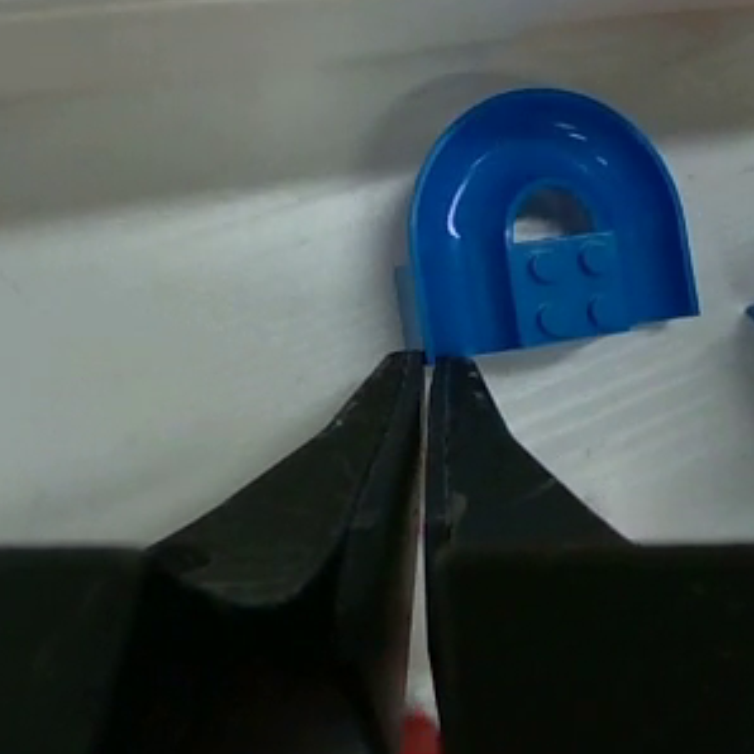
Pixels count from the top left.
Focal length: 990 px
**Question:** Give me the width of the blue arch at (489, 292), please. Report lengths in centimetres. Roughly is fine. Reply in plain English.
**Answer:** The span of the blue arch at (489, 292) from edge to edge is 4cm.

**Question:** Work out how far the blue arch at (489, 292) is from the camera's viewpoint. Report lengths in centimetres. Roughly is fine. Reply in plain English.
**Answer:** The blue arch at (489, 292) sits 15cm from the camera.

